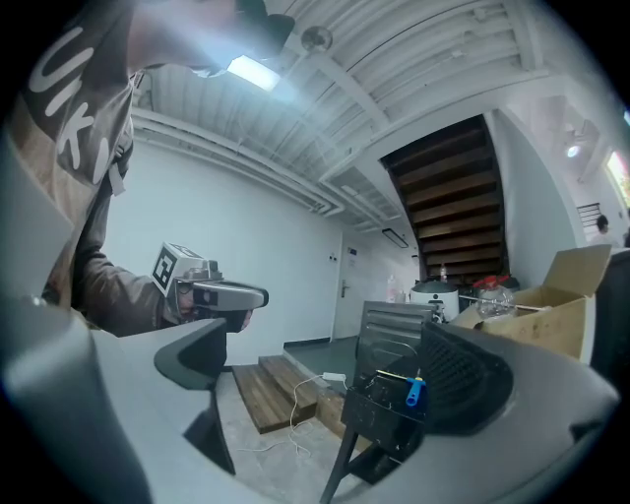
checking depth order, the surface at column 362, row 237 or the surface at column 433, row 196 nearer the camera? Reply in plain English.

The surface at column 433, row 196, by the look of it.

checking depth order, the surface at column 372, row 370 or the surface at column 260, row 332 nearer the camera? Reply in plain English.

The surface at column 372, row 370, by the look of it.

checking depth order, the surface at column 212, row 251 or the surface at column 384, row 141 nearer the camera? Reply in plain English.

The surface at column 384, row 141, by the look of it.

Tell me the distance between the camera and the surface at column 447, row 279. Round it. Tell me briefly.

Approximately 2.0 meters.

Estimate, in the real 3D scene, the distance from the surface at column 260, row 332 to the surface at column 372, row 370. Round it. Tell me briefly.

1.4 meters or so.

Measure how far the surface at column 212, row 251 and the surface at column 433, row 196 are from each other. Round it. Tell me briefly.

Estimated: 2.7 meters.

